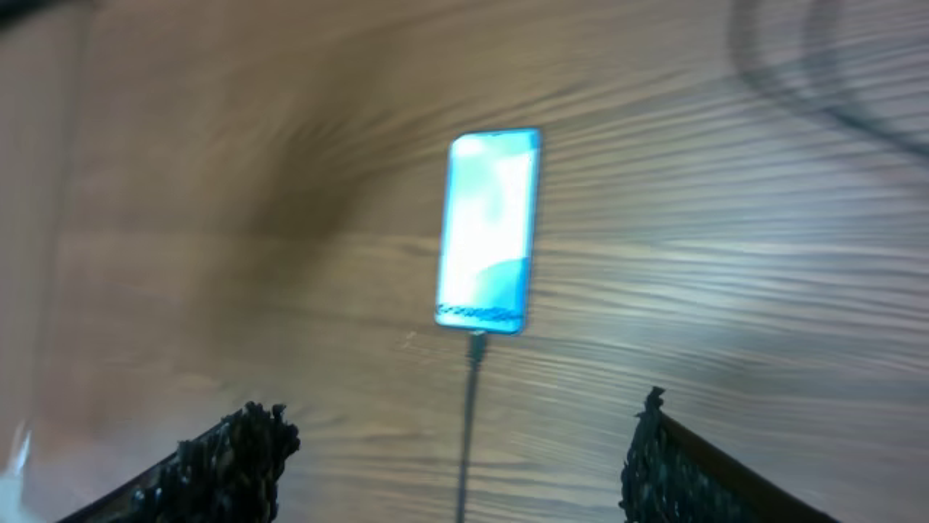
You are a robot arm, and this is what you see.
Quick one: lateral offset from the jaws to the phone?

For the fingers to line up with the phone, the hand should shift 2.0 centimetres to the right.

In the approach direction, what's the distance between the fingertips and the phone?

The axial distance from the jaws to the phone is 28.0 centimetres.

